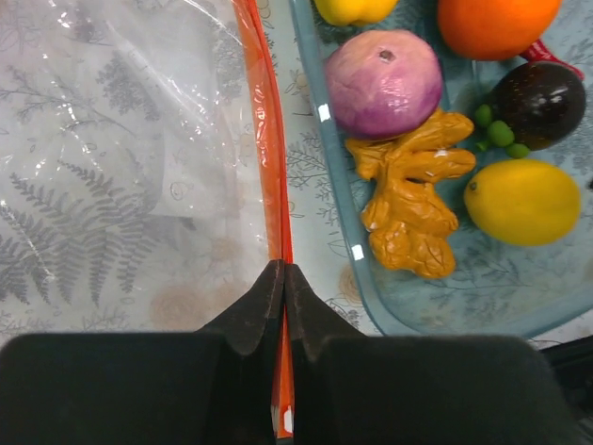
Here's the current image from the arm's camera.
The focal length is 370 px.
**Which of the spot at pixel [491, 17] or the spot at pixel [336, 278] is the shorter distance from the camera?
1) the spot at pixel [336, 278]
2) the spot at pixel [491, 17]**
2

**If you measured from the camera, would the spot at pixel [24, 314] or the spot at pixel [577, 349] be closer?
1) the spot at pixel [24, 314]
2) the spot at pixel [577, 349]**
1

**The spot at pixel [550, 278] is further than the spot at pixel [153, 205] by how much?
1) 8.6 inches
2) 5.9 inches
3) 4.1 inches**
3

